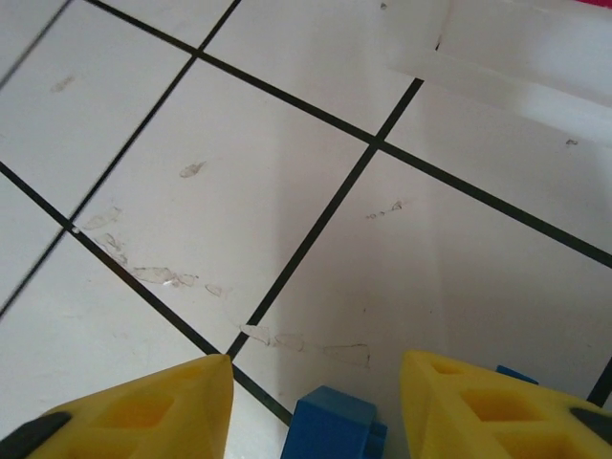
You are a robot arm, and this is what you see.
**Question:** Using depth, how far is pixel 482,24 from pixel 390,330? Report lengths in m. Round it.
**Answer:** About 0.12 m, straight-line.

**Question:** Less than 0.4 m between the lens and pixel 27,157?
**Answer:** yes

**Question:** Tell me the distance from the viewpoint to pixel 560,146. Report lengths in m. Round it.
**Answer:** The depth is 0.13 m.

